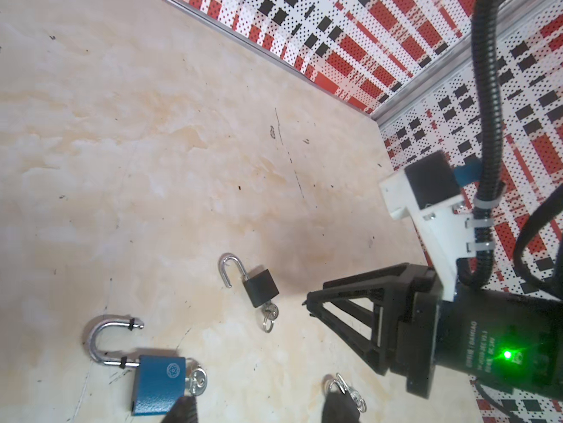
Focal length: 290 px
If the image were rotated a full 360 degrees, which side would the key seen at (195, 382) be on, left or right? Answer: left
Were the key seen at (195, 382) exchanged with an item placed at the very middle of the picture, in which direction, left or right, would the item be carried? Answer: left
